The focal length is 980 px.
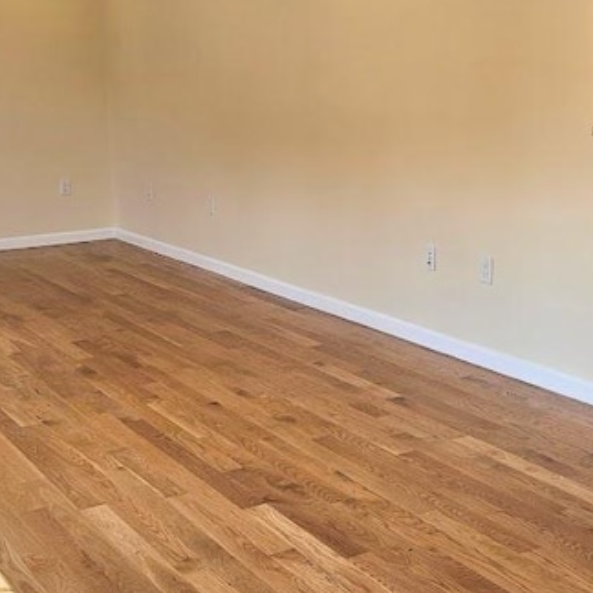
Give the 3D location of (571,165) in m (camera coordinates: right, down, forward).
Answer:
(1.09, -0.52, 3.84)

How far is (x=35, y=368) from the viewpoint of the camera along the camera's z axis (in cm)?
444

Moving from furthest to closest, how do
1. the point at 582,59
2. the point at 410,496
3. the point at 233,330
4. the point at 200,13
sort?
the point at 200,13, the point at 233,330, the point at 582,59, the point at 410,496

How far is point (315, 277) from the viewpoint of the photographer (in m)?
5.47

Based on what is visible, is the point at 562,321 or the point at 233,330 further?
the point at 233,330

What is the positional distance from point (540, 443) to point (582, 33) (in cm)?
156

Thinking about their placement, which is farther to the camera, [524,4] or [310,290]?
[310,290]

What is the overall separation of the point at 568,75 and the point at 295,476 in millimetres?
1885

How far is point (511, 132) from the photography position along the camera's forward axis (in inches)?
161

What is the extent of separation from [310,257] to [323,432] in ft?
6.55

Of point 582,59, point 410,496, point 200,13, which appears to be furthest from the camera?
point 200,13

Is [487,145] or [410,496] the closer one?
[410,496]

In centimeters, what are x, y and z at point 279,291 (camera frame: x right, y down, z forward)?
(-10, -3, 579)

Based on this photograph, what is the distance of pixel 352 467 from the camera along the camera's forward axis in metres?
3.32

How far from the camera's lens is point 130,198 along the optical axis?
24.7 feet

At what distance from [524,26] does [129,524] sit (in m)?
2.49

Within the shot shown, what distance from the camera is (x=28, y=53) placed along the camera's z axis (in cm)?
718

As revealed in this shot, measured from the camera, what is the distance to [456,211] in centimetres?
442

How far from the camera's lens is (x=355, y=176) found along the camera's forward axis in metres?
5.03

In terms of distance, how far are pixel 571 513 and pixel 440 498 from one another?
397 millimetres

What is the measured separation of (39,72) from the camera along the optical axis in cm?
726

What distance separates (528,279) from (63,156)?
4.49 metres

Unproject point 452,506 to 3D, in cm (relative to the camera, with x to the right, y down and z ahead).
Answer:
(48, 64, 302)
